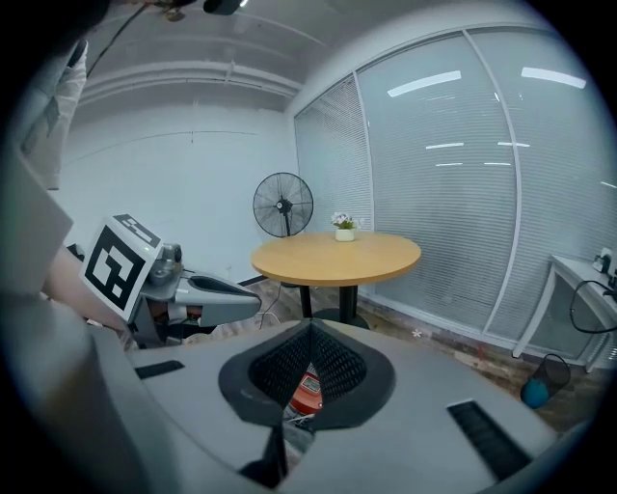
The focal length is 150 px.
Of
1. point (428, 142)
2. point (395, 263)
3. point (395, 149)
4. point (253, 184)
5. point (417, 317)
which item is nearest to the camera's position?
point (395, 263)

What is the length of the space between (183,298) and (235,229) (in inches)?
73.96

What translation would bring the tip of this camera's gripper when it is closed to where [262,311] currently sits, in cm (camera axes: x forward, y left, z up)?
(129.7, 50.1, -61.0)

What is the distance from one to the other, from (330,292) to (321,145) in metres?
1.739

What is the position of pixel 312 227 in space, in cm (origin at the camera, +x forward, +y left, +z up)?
(194.6, -1.9, 27.6)

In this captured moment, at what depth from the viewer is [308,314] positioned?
1118mm

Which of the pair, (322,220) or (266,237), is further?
(266,237)

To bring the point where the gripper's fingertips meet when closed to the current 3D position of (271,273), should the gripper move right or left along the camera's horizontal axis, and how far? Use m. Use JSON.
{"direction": "left", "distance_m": 0.141}

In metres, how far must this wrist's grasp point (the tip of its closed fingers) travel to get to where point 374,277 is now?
0.386

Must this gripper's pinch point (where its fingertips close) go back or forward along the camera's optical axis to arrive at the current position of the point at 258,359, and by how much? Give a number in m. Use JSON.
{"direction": "back", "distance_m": 0.052}

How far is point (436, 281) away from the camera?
90.5cm

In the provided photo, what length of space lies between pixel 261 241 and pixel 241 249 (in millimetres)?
300

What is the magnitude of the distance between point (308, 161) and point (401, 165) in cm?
117.0

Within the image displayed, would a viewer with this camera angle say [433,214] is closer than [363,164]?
Yes

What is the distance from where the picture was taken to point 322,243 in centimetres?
89.9

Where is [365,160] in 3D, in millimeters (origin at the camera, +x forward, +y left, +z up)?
(1135, -484, 775)

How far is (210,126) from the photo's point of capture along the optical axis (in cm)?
129.3

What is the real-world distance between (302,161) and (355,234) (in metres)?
1.373

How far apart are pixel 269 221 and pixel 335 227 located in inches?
31.58

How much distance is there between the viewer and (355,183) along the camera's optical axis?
1286mm

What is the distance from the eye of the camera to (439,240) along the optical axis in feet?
2.770

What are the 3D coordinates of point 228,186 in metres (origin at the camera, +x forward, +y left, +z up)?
(1.591, 1.042, 0.762)

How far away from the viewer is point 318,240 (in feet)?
3.269

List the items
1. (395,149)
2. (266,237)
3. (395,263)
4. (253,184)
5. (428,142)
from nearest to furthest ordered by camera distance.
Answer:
(395,263) → (428,142) → (395,149) → (253,184) → (266,237)

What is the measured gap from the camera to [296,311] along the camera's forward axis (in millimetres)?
1392

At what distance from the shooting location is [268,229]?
1754 millimetres

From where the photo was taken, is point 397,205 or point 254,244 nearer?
point 397,205
